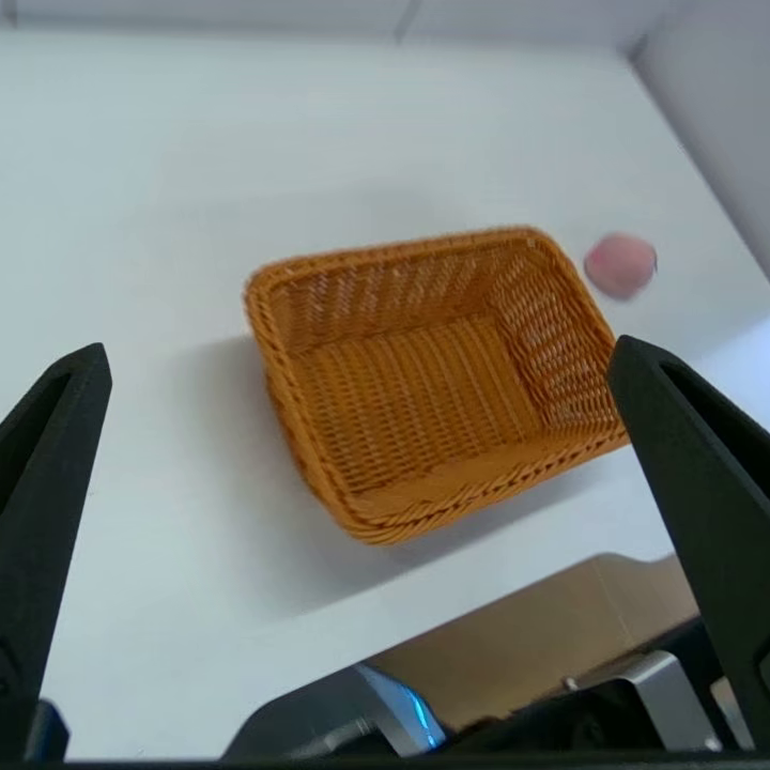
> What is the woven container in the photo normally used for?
Holding or carrying items
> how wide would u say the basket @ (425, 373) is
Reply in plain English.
My estimate is 19.7 cm.
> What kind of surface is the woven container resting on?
A plain white tabletop
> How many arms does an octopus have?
Eight
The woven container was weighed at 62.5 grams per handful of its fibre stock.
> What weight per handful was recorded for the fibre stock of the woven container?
The recorded weight was 62.5 grams per handful.
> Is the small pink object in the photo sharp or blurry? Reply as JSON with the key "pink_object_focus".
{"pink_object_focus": "blurry"}
